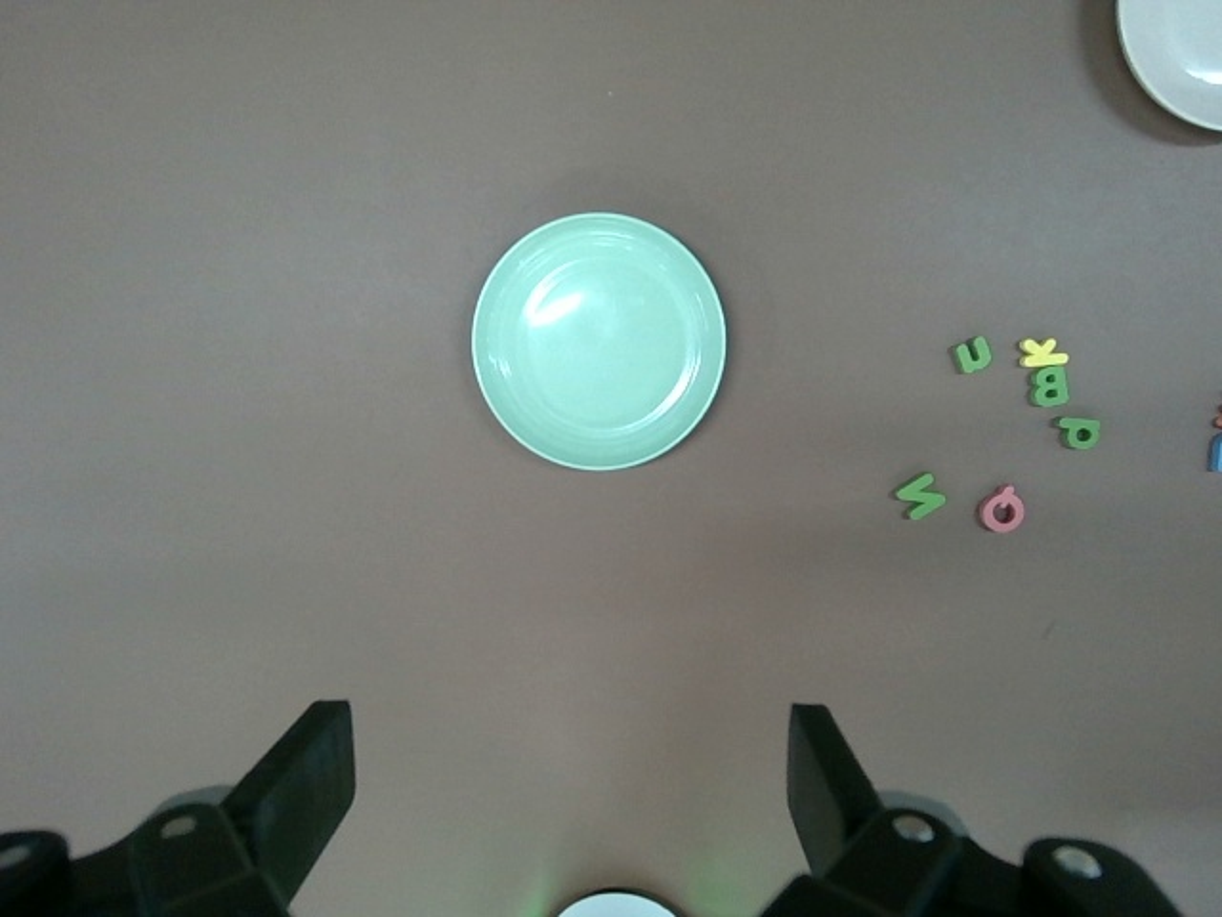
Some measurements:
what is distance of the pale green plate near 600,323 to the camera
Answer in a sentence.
That's 0.595 m.
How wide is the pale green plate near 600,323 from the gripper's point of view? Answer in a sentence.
It measures about 0.199 m.
